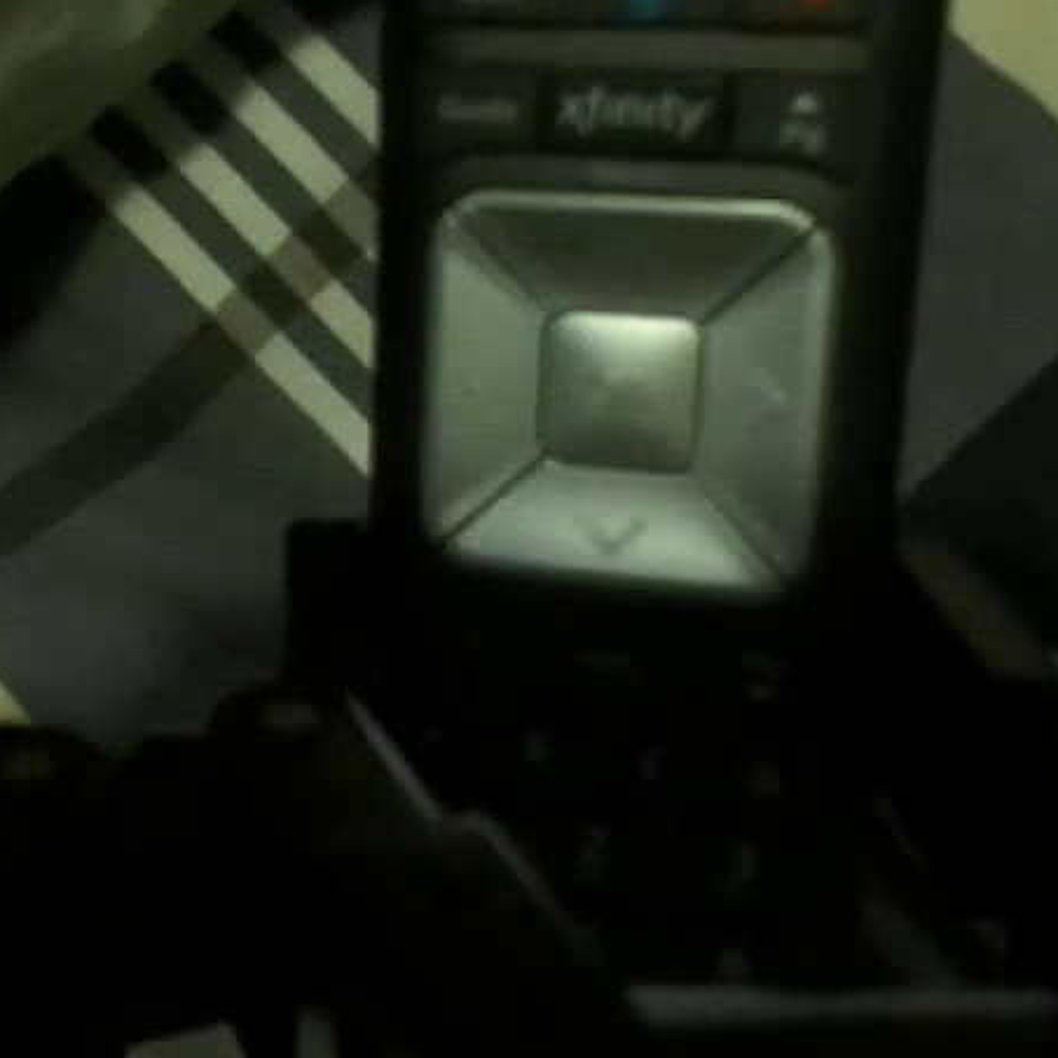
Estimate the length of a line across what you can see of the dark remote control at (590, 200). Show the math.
Actual size ≈ 4.5 cm
Opposite edges: (383, 197), (921, 207)
Size in pixels = √((921 − 383)² + (207 − 197)²) = 538 px
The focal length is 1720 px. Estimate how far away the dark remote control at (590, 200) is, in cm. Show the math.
Distance = focal length × actual size ÷ size in pixels = 1720 × 4.5 ÷ 538 = 14.4 cm
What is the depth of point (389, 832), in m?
0.104
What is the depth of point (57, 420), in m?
0.240
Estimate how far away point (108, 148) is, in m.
0.239
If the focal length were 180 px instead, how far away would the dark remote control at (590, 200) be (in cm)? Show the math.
Distance = focal length × actual size ÷ size in pixels = 180 × 4.5 ÷ 538 = 1.5 cm
